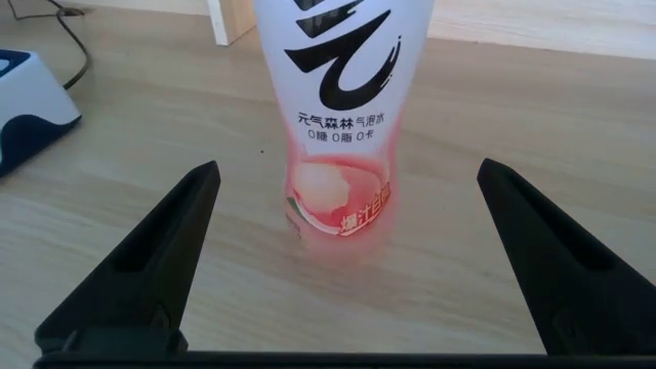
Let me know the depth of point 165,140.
Around 29.9 cm

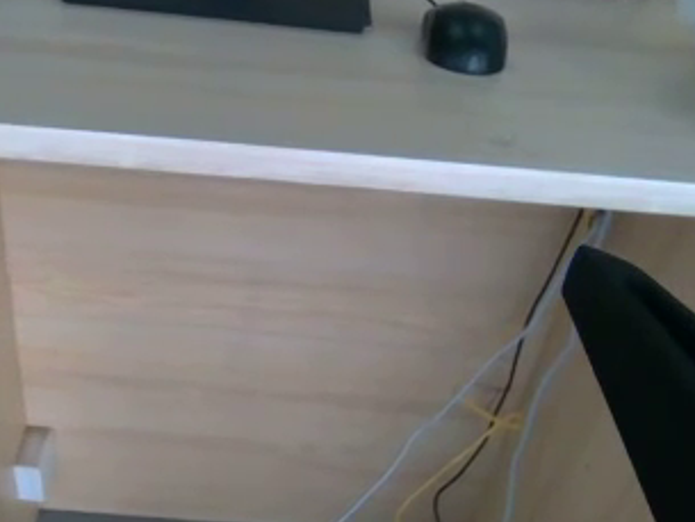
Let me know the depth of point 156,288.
Around 93.2 cm

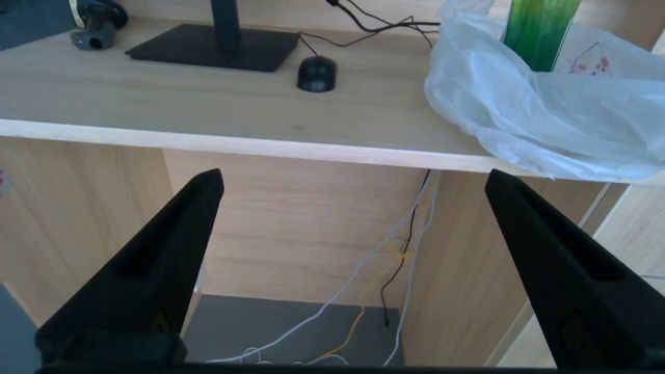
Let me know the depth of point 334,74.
Around 43.6 cm

